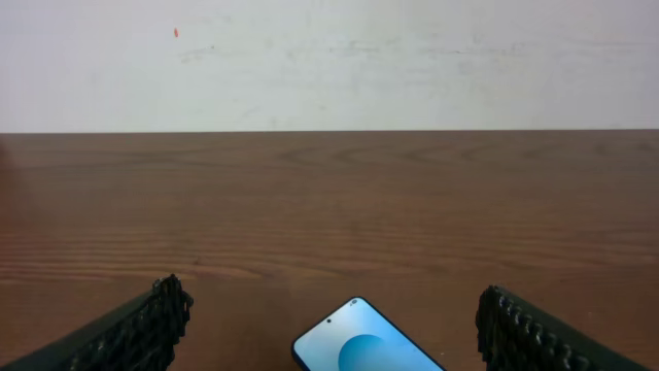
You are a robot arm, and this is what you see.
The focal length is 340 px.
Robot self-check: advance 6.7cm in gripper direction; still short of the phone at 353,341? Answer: Yep.
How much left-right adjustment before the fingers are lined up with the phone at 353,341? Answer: It comes to 1.7cm right.
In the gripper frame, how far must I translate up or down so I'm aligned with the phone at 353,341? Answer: Approximately 14.4cm down.
